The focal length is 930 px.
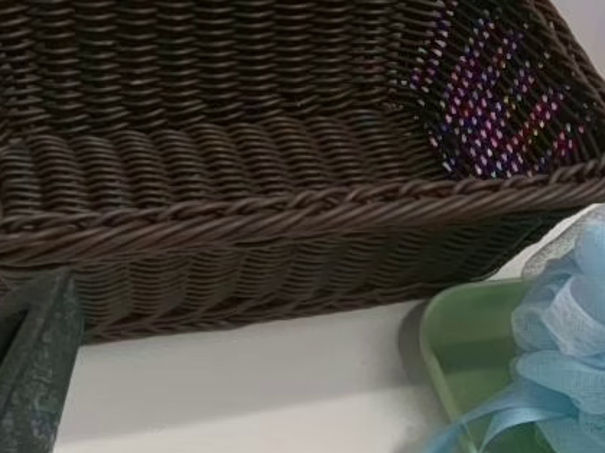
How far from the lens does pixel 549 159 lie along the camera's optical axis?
1.408 ft

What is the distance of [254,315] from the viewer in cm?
41.6

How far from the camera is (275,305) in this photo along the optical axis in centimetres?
41.4

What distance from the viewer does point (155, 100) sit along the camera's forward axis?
0.494m

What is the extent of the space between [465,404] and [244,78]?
21.1 centimetres

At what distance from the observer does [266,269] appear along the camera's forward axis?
1.242 feet

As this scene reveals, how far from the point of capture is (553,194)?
361 mm

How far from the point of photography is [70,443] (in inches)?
14.47

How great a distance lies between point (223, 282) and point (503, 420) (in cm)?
12.5

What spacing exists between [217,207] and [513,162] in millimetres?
184

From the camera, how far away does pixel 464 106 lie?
49.5cm

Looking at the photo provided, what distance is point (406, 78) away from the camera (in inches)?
20.84

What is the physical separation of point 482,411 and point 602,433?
45 mm

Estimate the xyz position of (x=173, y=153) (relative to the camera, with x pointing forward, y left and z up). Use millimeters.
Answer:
(486, 65, 36)

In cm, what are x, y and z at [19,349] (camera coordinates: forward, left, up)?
(10.0, 3.0, -1.3)

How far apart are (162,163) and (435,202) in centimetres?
18.1

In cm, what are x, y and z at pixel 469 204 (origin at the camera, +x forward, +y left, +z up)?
(35.0, -6.3, 0.8)

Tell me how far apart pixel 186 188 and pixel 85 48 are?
0.083 meters
